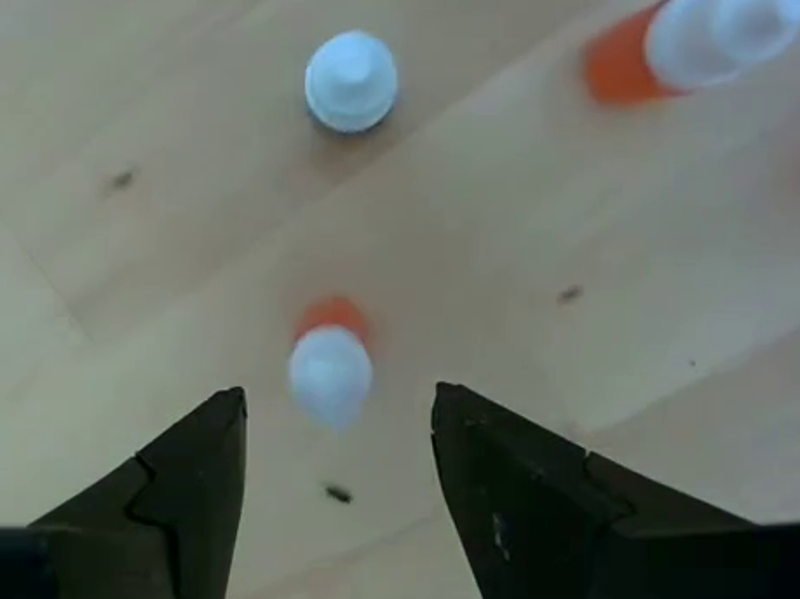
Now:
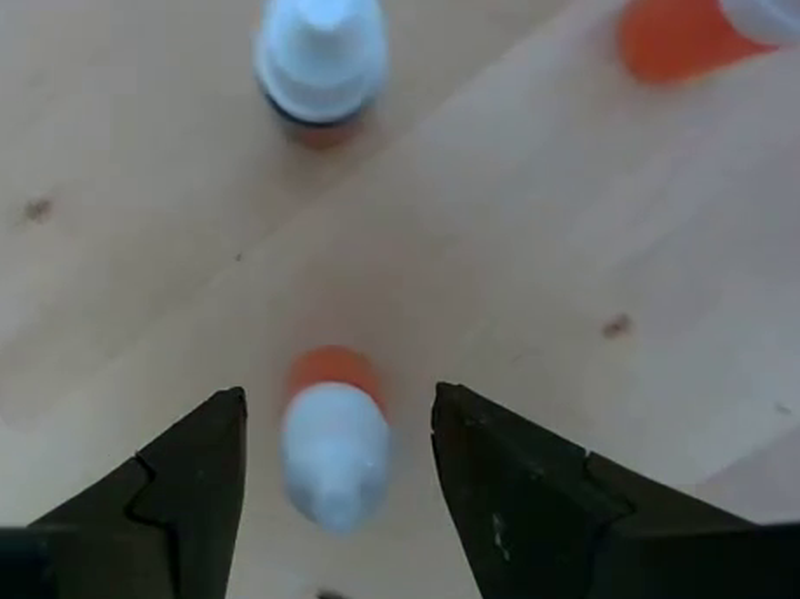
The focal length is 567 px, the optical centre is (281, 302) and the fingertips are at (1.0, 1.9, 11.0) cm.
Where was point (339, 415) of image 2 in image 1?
[339, 344]
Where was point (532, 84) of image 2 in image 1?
[514, 102]
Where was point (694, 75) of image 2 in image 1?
[640, 104]
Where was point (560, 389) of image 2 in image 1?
[517, 343]
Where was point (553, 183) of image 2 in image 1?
[526, 181]
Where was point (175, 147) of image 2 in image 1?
[232, 138]
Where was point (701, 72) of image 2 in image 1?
[645, 102]
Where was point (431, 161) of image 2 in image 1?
[431, 157]
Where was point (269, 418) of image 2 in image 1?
[286, 350]
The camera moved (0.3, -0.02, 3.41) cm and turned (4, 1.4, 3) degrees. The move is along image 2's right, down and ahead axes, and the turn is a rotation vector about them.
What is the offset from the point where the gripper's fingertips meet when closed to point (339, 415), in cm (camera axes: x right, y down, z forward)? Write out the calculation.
In image 1: (339, 344)
Lens distortion: small
Without the rotation = (339, 344) rotated by (-4, -1.4, -3) degrees = (329, 381)
Shift in y = 381 - 415 = -34 px
Pixels from centre = 381 - 302 = 79 px
Depth = (focal length × move down - pixels from centre × move ahead) / shift = (567 × (-0.02) - 79 × 3.41) / (-34) = (-11.34 - 269.39) / (-34) = -280.73 / (-34) = 8.3 cm
Right of the camera = (x - centre x) × depth / focal length = (339 - 281) × 8.3 / 567 = 0.8 cm
Down from the camera = (y - centre y) × depth / focal length = (415 - 302) × 8.3 / 567 = 1.7 cm
Offset = (right, down, depth) - fingertips = (0.8, 1.7, 8.3) - (1.0, 1.9, 11.0) = (-0.2, -0.2, -2.7) cm
Would closing now pinch that exact spot? maybe
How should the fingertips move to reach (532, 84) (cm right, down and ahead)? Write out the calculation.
In image 1: (514, 102)
Lens distortion: small
Without the rotation = (514, 102) rotated by (-4, -1.4, -3) degrees = (484, 136)
Shift in y = 136 - 84 = 52 px
Pixels from centre = 136 - 302 = -166 px
Depth = (focal length × move down - pixels from centre × move ahead) / shift = (567 × (-0.02) - (-166) × 3.41) / 52 = (-11.34 - (-566.06)) / 52 = 554.72 / 52 = 10.7 cm
Right of the camera = (x - centre x) × depth / focal length = (532 - 281) × 10.7 / 567 = 4.7 cm
Down from the camera = (y - centre y) × depth / focal length = (84 - 302) × 10.7 / 567 = -4.1 cm
Offset = (right, down, depth) - fingertips = (4.7, -4.1, 10.7) - (1.0, 1.9, 11.0) = (3.7, -6.0, -0.3) cm
Would closing now pinch that exact spot? no
